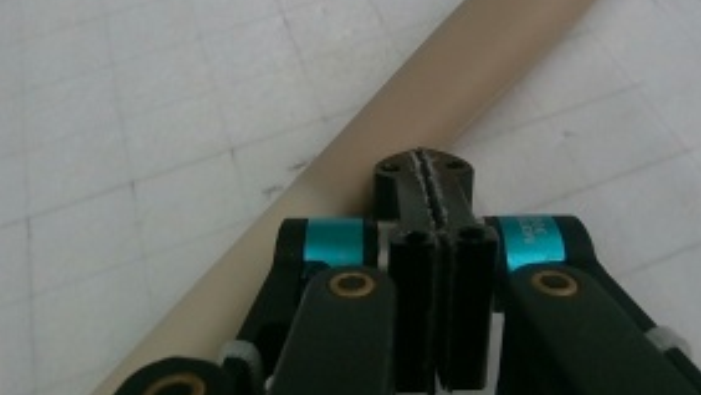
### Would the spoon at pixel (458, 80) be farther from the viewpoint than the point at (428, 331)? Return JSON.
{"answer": true}

